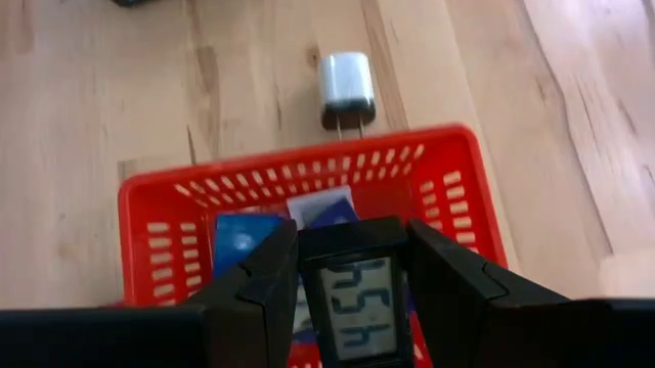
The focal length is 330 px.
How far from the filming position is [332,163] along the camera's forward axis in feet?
0.503

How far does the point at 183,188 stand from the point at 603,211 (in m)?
0.234

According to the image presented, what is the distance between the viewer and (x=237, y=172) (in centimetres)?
14.4

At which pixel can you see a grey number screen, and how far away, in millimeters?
(357, 305), 99 millimeters

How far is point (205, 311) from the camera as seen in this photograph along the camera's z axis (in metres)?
0.037

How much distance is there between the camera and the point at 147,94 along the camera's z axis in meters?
0.204

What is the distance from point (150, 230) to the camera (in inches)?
5.72

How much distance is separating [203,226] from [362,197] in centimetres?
9.2

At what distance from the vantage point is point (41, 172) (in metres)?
0.195

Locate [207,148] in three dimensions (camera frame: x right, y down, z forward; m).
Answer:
(-0.071, -0.020, 0.199)

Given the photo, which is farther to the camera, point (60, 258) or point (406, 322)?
point (60, 258)

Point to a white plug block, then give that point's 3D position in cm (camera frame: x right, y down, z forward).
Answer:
(346,83), at (1.1, -5.2, 17.5)

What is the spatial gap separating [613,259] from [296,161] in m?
0.194

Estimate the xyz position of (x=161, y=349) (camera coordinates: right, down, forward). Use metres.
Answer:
(-0.017, 0.017, 0.034)

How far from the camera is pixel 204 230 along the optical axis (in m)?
0.188

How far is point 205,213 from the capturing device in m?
0.187

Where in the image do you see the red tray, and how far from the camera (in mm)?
(164, 194), 148 mm

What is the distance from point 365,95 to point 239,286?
0.134 m

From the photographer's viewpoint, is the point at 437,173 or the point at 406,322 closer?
the point at 406,322

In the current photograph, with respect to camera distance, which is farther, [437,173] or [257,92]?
[257,92]
